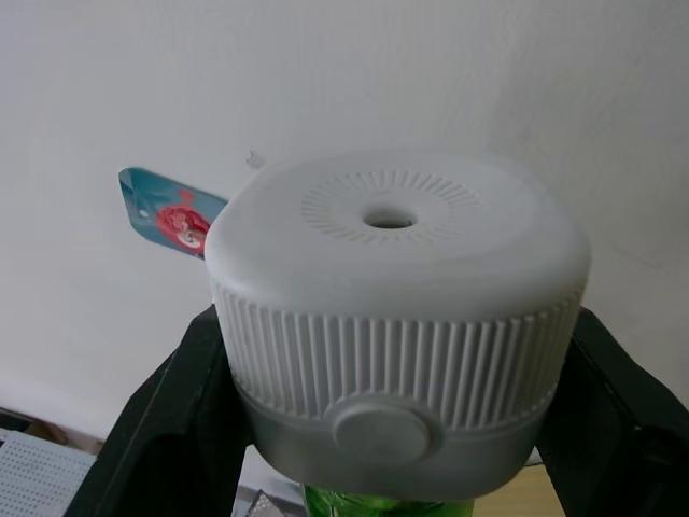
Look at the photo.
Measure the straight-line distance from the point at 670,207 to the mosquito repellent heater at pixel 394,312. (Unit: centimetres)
~19.0 centimetres

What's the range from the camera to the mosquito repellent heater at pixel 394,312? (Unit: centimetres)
~5.4 centimetres

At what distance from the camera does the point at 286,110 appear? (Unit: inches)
~7.5 inches

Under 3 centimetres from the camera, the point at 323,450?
No

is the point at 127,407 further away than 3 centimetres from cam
Yes

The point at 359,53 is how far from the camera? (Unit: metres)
~0.163 metres

